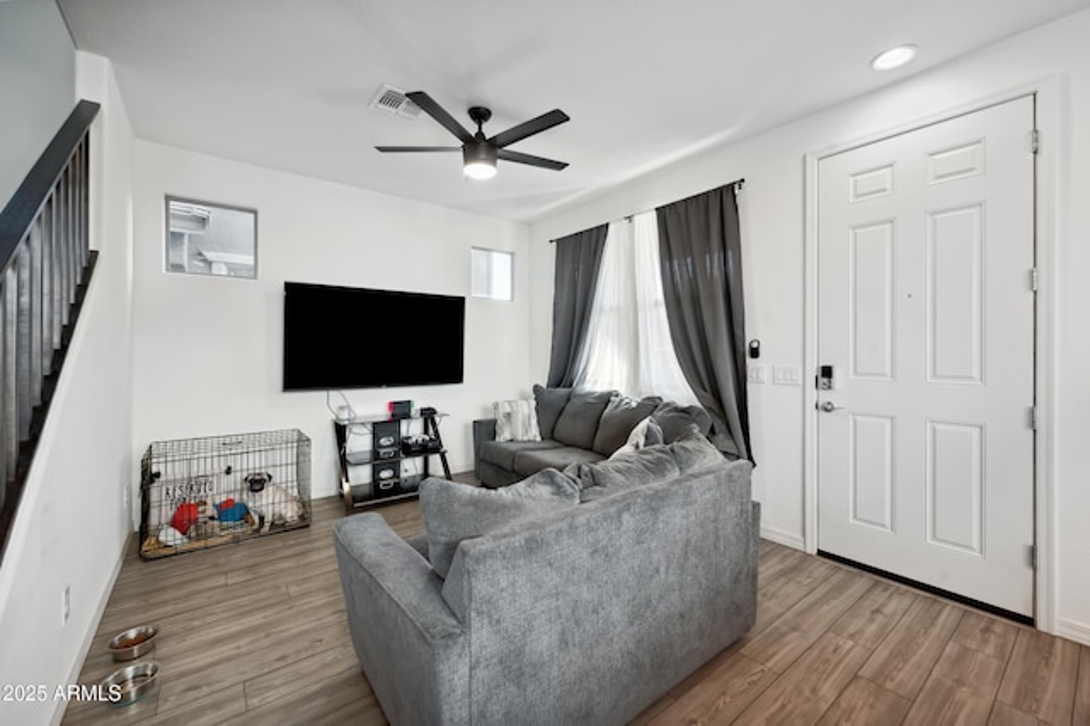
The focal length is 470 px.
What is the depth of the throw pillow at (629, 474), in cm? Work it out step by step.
Endpoints: (581, 484), (674, 457)
Actual size ≈ 35.3 cm
Size in the image = √((674 − 581)² + (484 − 457)²) = 97 px
Distance = focal length × actual size ÷ size in the image = 470 × 35.3 ÷ 97 = 171.0 cm
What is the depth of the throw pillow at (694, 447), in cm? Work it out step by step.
Endpoints: (690, 426), (724, 463)
Actual size ≈ 20.8 cm
Size in the image = √((724 − 690)² + (463 − 426)²) = 50 px
Distance = focal length × actual size ÷ size in the image = 470 × 20.8 ÷ 50 = 195.5 cm
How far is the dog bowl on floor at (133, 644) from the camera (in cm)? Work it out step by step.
Endpoints: (108, 649), (158, 631)
Actual size ≈ 22.5 cm
Size in the image = √((158 − 108)² + (649 − 631)²) = 53 px
Distance = focal length × actual size ÷ size in the image = 470 × 22.5 ÷ 53 = 199.5 cm
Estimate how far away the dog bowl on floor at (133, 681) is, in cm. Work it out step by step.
Endpoints: (103, 696), (159, 670)
Actual size ≈ 23.0 cm
Size in the image = √((159 − 103)² + (696 − 670)²) = 62 px
Distance = focal length × actual size ÷ size in the image = 470 × 23.0 ÷ 62 = 174.4 cm
